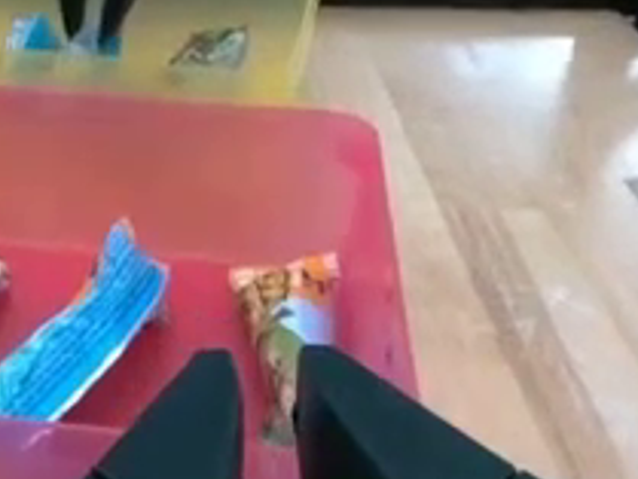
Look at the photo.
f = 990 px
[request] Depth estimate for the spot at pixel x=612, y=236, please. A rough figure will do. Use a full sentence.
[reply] The spot at pixel x=612, y=236 lies at roughly 44 centimeters from the camera.
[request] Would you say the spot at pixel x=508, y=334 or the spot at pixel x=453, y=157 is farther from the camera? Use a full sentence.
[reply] Measured from the camera, the farther of the spot at pixel x=508, y=334 and the spot at pixel x=453, y=157 is the spot at pixel x=453, y=157.
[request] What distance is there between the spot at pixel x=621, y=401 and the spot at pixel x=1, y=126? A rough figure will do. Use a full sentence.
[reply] The straight-line distance between the spot at pixel x=621, y=401 and the spot at pixel x=1, y=126 is 24 centimeters.
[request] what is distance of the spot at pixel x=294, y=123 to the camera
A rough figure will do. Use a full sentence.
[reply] The camera's distance to the spot at pixel x=294, y=123 comes out to 37 centimeters.
